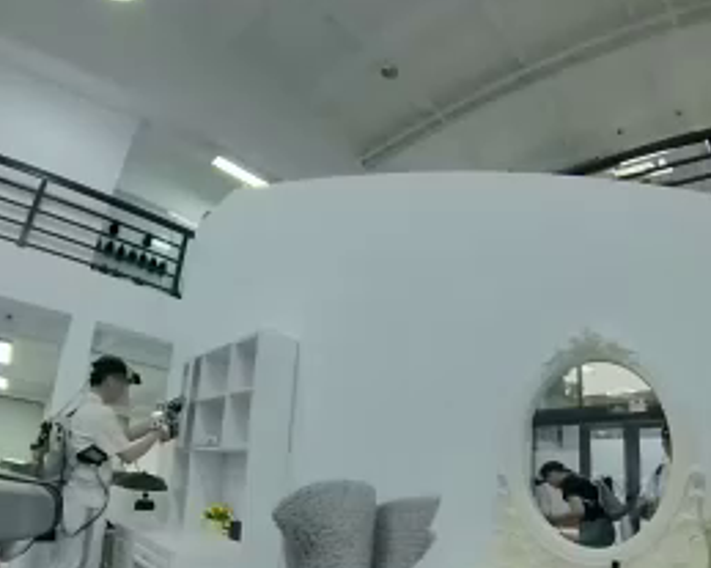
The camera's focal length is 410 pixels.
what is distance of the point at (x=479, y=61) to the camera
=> ~463.3 centimeters
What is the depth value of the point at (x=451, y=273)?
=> ~170.2 centimeters
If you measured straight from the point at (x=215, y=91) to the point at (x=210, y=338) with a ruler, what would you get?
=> ~323.6 centimeters
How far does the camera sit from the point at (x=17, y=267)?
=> ~298.8 centimeters
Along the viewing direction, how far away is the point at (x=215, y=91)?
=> ~480.6 centimeters
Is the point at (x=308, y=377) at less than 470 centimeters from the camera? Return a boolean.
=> true
